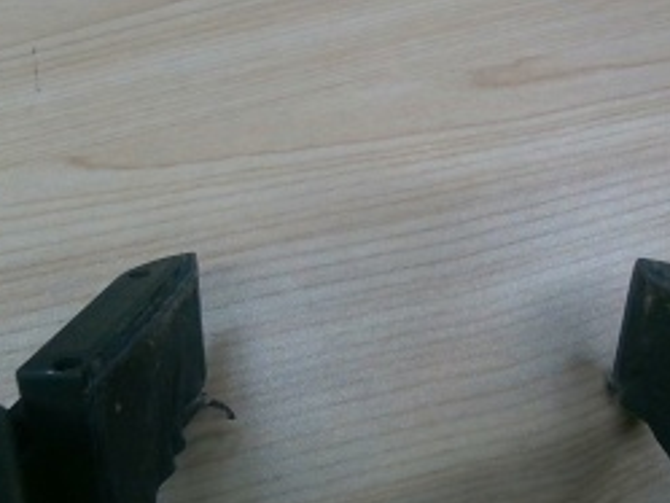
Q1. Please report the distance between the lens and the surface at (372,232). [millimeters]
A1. 118 millimeters

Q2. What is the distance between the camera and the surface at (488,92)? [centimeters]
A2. 13.7 centimeters

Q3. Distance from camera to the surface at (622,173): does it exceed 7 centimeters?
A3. Yes

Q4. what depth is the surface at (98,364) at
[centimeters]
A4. 6.4 centimeters

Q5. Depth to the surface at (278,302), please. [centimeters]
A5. 11.1 centimeters

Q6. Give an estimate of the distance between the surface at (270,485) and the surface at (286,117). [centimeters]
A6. 7.9 centimeters

